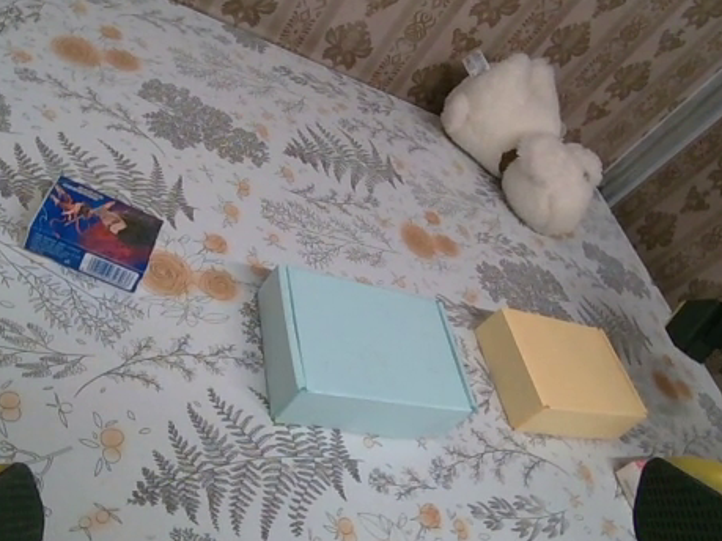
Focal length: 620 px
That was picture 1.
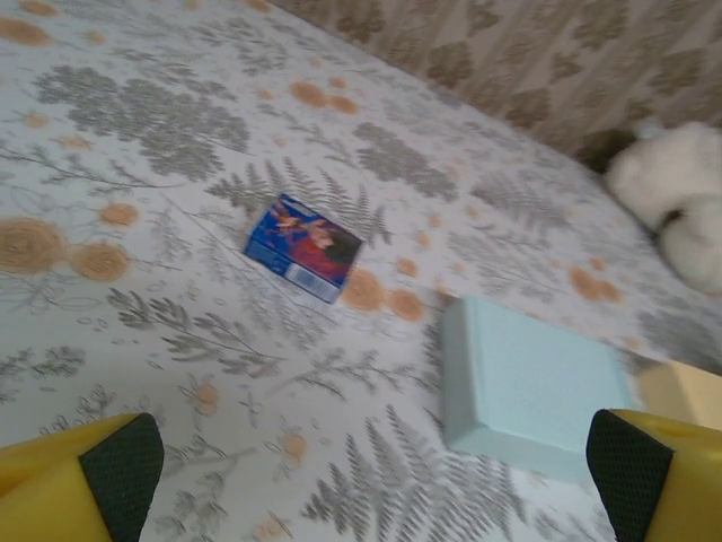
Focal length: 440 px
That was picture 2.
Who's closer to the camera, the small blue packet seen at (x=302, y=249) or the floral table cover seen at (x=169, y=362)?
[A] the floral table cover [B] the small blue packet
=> A
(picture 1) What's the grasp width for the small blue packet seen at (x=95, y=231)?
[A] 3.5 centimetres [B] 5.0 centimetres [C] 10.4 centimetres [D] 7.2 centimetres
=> D
